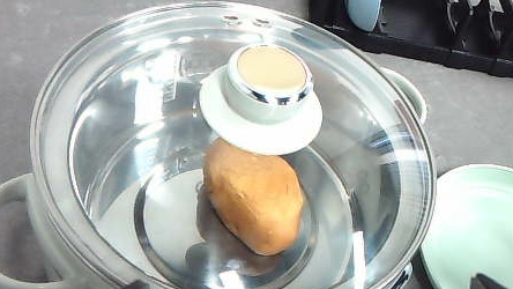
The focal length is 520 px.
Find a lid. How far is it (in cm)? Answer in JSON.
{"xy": [124, 131], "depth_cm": 36.7}
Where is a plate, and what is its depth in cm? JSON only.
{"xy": [502, 223], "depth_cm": 53.4}
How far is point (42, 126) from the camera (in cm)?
29.0
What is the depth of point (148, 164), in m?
0.395
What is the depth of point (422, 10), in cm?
71.6
